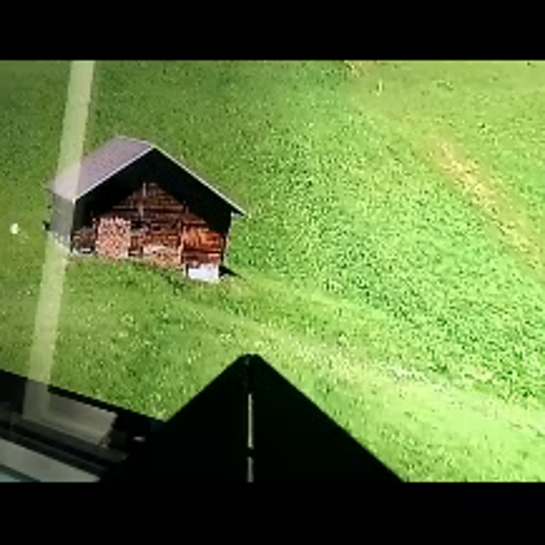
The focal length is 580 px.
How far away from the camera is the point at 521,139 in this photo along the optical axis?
394 mm

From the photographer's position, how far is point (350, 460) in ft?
0.345

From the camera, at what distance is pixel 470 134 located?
16.03 inches

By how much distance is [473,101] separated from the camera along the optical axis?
0.409 m

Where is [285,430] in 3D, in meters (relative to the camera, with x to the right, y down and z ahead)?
(0.003, 0.032, 0.117)

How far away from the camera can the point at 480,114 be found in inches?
15.99

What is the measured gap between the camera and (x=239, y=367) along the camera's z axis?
157 mm

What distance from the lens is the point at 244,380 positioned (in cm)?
14.6

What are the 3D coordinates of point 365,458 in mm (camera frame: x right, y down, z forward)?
(17, 35, 108)

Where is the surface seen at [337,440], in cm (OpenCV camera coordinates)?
(1.3, 3.4, 11.4)

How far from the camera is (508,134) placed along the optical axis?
397mm

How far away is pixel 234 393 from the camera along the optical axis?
0.449 ft

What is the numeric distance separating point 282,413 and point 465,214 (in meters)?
0.312
